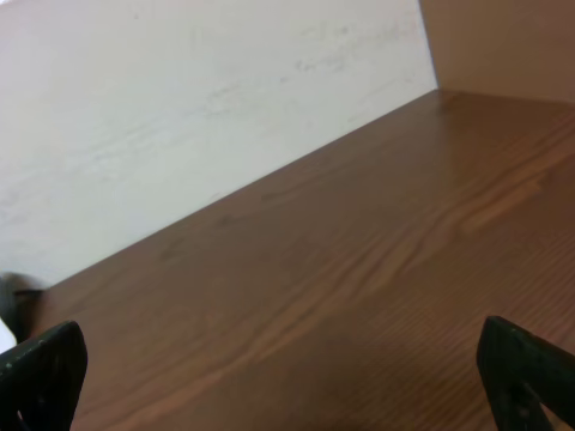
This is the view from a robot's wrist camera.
| distance camera to the point at (413, 332) | 29 cm. |
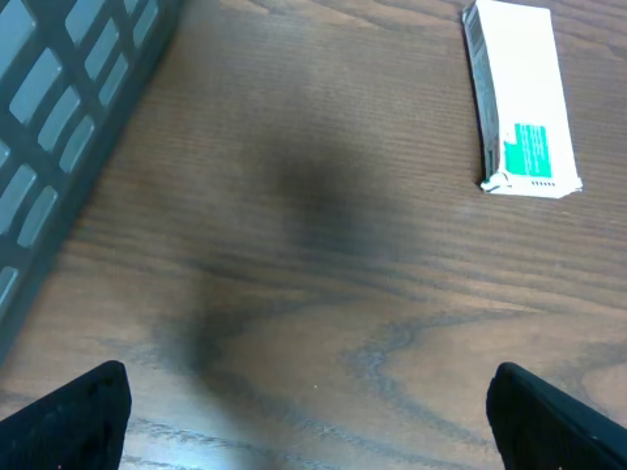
| distance camera to the point at (550, 315) | 24 cm. |
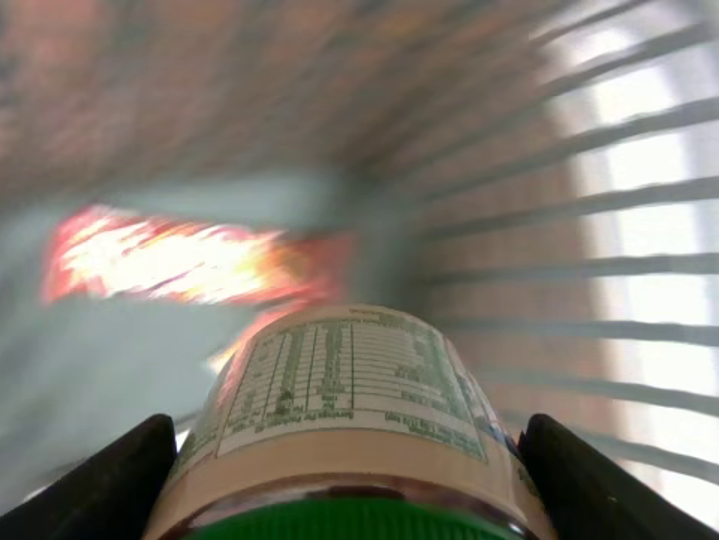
| distance camera to the point at (429, 387) | 8 cm. |
